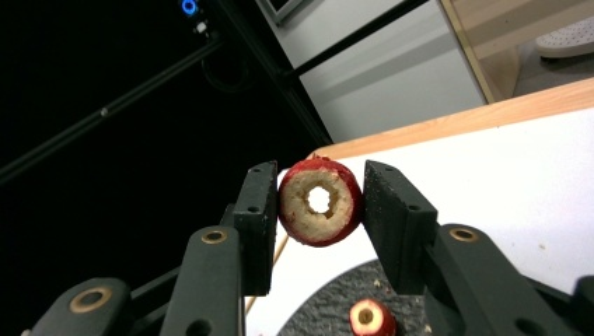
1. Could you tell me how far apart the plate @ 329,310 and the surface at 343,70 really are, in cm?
156.7
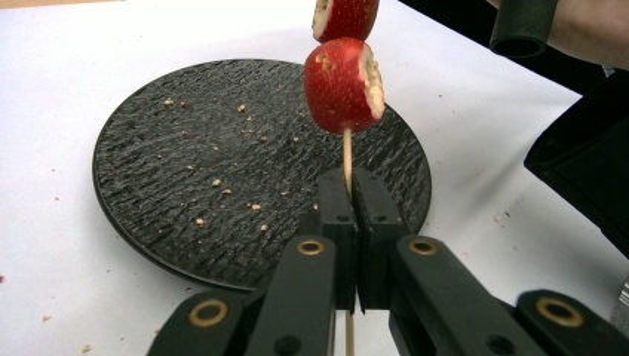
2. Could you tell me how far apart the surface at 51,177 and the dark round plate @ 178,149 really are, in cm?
7.3
